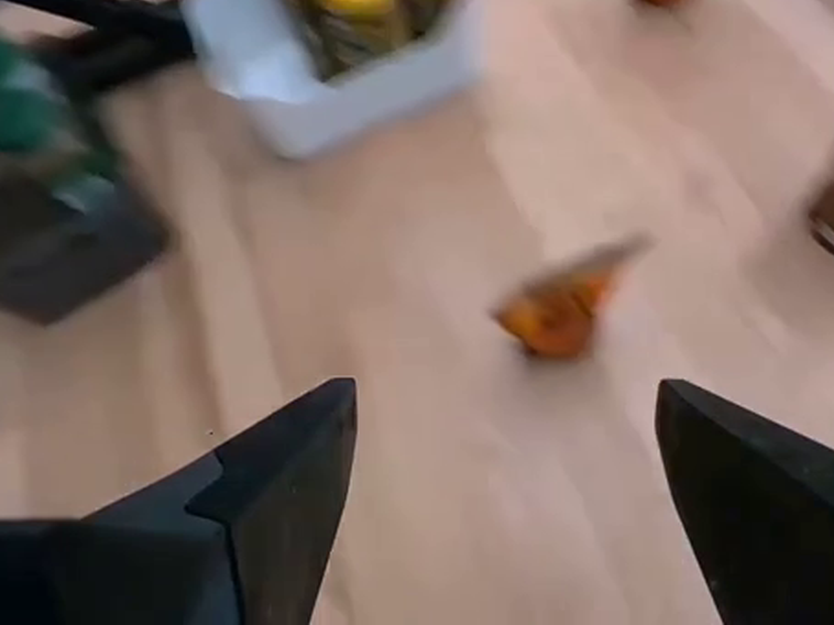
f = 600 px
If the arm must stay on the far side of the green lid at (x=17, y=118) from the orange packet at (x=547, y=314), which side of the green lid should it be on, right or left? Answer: left
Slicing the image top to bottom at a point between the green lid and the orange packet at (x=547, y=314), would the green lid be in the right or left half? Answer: left
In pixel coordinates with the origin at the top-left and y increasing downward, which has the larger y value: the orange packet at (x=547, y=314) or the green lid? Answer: the orange packet
